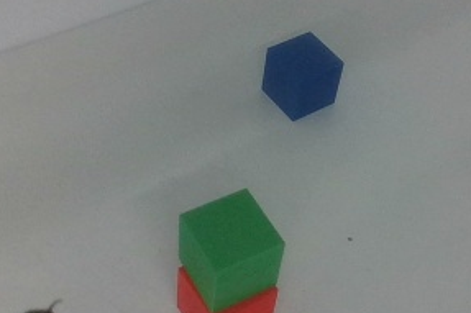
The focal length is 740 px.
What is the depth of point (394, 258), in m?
0.58
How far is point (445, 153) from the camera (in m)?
0.65
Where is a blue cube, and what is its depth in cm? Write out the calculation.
Location: (304, 66)
Edges: (272, 45), (330, 103)
Size in the image = sqrt((330 - 272)**2 + (103 - 45)**2) = 82 px
Actual size ~ 7.4 cm
Distance from the camera = focal length * actual size / size in the image = 740 * 7.4 / 82 = 66.8 cm
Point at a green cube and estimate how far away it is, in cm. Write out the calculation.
Location: (230, 243)
Edges: (209, 204), (253, 296)
Size in the image = sqrt((253 - 209)**2 + (296 - 204)**2) = 102 px
Actual size ~ 6.6 cm
Distance from the camera = focal length * actual size / size in the image = 740 * 6.6 / 102 = 47.9 cm
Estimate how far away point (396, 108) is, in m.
0.68
